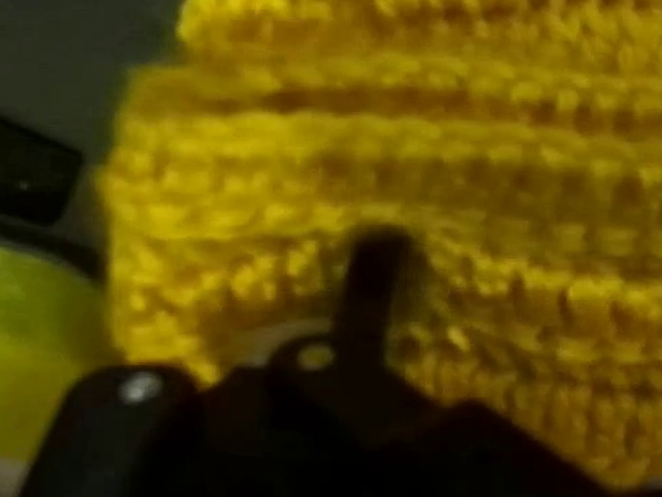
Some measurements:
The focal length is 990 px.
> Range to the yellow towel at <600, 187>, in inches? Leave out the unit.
5.5
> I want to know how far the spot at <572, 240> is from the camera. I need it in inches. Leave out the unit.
5.6
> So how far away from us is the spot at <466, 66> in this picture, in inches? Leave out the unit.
5.7
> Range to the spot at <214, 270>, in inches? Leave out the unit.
5.9
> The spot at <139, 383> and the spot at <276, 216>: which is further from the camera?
spot at <276, 216>
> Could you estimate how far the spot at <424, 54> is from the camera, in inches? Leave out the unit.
5.8
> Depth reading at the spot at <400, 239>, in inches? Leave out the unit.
5.7
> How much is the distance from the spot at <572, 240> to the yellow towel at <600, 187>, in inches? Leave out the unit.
0.3
